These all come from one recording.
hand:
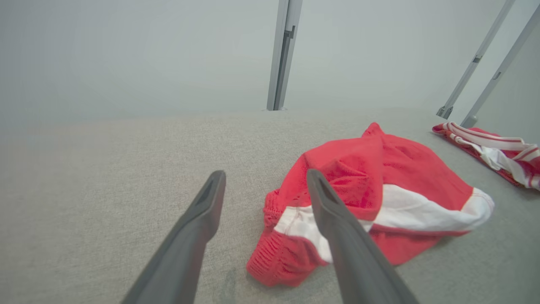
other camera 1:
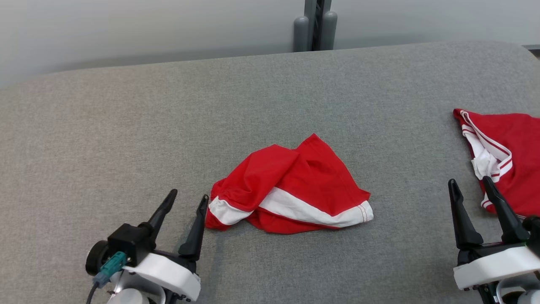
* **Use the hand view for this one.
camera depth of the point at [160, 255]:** 61 millimeters
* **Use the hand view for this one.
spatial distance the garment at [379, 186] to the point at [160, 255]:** 138 millimeters
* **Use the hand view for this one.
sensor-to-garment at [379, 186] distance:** 144 millimeters
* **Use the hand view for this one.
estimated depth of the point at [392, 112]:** 520 millimeters
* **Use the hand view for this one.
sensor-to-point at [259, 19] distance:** 578 millimeters
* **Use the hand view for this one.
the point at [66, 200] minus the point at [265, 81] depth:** -499 millimeters
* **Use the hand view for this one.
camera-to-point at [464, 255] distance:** 202 millimeters
